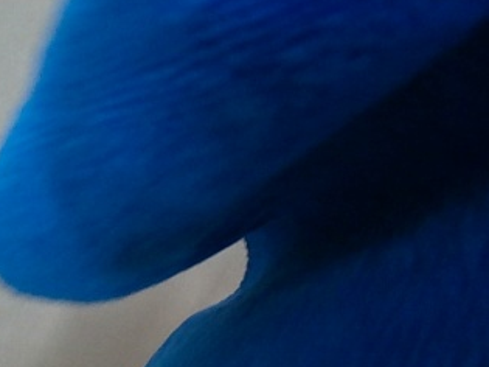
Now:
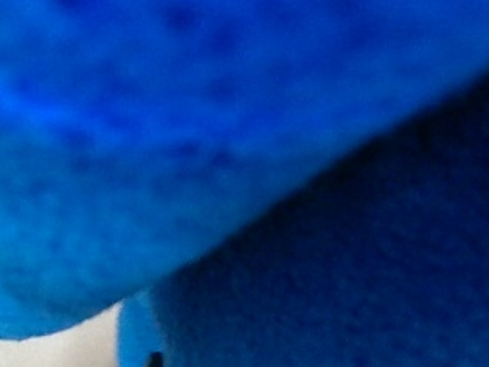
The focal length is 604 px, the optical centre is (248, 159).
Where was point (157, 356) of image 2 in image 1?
on the gripper
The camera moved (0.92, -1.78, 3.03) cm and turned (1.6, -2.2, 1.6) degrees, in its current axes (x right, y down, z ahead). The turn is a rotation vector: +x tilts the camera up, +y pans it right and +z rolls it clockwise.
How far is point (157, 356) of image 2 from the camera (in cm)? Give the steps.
In image 1: it moves with the camera, so can't triangulate
Estimated depth: about 16.0 cm
